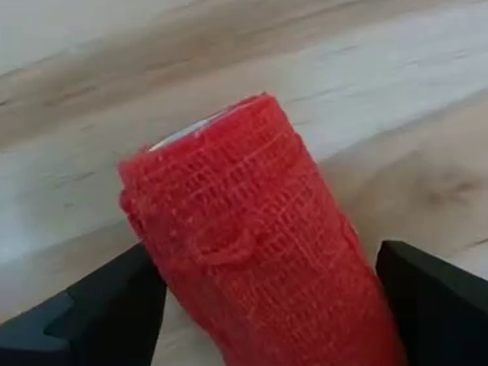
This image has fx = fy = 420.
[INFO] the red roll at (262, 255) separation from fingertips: 3.0 cm
